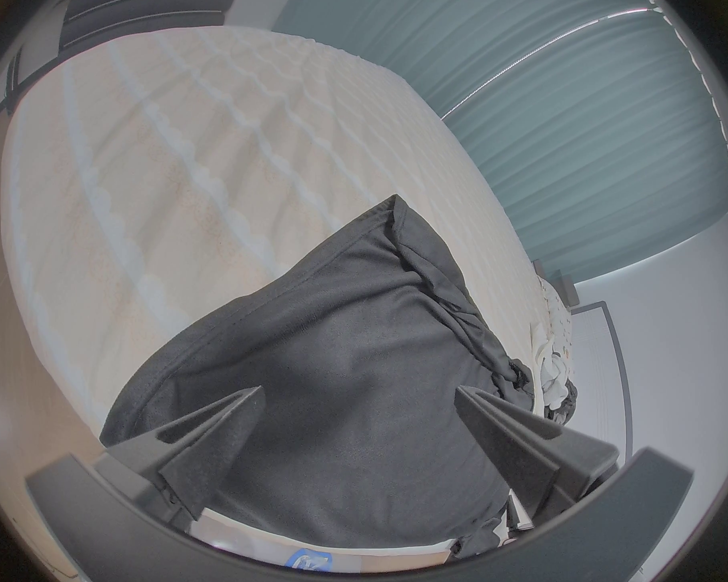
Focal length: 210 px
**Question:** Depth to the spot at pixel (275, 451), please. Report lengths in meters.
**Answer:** 0.100 meters.

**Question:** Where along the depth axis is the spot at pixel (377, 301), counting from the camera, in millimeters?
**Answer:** 188 millimeters.

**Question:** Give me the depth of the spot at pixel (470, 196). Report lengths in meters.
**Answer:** 0.555 meters.

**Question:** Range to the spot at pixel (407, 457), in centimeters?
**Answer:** 15.5 centimeters.

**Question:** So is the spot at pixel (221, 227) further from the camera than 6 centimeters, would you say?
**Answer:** Yep.

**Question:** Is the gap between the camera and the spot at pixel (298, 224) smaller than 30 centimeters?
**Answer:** Yep.

